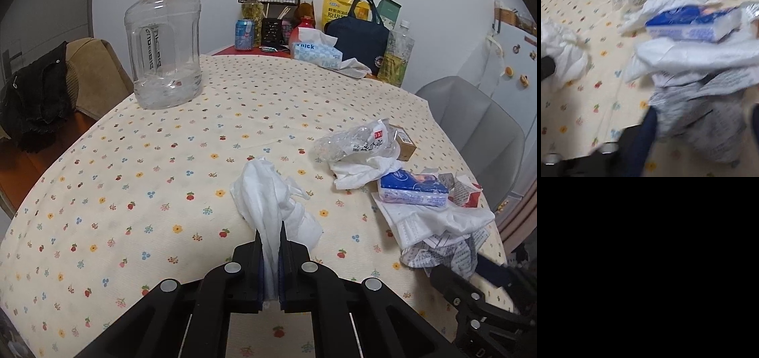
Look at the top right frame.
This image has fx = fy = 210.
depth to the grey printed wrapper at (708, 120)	107 millimetres
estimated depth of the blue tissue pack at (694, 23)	141 millimetres
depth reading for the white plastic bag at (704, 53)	101 millimetres
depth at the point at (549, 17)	298 millimetres
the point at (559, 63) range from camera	187 millimetres
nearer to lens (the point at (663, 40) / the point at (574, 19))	The point at (663, 40)
